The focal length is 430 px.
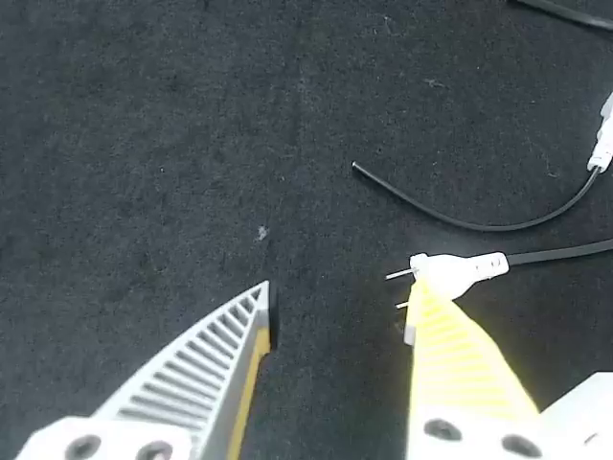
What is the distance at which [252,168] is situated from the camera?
0.20m

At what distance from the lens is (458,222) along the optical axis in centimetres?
19.2

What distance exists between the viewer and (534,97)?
21.4cm

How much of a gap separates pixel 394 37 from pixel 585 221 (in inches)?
4.98

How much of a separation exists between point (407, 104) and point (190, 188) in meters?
0.11

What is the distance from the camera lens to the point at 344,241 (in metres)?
0.19

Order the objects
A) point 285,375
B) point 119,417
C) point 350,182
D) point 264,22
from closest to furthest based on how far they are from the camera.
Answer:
point 119,417
point 285,375
point 350,182
point 264,22

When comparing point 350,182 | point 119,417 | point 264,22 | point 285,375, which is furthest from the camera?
point 264,22

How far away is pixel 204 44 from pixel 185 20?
0.058 ft

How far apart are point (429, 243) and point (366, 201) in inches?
1.32

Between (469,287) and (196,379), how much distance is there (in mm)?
137

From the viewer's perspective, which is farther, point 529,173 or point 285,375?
point 529,173

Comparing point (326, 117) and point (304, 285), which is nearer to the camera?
point (304, 285)

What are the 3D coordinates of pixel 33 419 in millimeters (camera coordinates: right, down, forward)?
(-105, 77, 172)

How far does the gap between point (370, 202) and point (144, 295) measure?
10.7 centimetres

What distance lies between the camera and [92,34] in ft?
0.73

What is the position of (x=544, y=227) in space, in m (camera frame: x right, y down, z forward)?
(0.111, 0.001, 0.196)

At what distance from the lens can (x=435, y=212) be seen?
0.19 metres

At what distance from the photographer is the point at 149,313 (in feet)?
0.60

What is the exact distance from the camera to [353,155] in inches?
8.04

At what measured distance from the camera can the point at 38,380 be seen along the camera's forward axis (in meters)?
0.18

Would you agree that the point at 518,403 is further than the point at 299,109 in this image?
No

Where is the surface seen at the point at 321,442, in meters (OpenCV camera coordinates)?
(0.010, 0.085, 0.170)
